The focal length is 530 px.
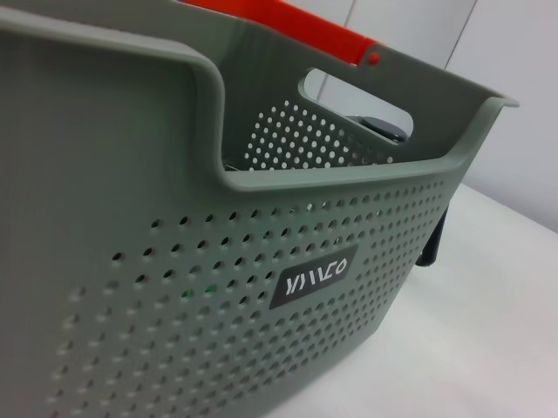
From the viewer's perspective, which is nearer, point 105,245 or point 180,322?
point 105,245

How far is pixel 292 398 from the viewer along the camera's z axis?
316 mm

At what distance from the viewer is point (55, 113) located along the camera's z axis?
118 mm

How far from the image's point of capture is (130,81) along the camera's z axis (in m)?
0.124

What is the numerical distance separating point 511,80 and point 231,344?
0.795m

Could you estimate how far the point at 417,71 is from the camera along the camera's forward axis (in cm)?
38.6

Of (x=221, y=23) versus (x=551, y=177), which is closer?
(x=221, y=23)

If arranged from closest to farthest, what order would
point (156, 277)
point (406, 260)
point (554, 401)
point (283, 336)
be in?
point (156, 277), point (283, 336), point (406, 260), point (554, 401)

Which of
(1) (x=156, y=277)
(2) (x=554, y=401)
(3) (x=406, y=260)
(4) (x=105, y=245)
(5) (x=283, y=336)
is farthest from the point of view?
(2) (x=554, y=401)

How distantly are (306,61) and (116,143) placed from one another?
33.8 cm

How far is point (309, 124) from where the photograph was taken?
1.488 ft

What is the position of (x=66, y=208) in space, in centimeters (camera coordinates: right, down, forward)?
(-5.2, -0.1, 13.4)

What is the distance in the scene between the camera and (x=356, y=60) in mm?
420

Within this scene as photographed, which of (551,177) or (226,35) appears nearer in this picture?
(226,35)

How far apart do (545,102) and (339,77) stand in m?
0.549

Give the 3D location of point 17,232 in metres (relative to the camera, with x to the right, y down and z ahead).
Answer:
(-0.062, 0.005, 0.130)

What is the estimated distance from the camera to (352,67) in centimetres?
42.2

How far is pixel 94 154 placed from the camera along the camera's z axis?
0.131 meters

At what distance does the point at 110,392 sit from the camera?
0.185 meters

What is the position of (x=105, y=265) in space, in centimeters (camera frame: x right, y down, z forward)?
(-4.8, 1.5, 15.3)

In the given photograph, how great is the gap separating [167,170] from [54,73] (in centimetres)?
4.3

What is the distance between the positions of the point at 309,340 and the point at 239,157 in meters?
0.252

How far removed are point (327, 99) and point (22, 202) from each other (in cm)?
56.2
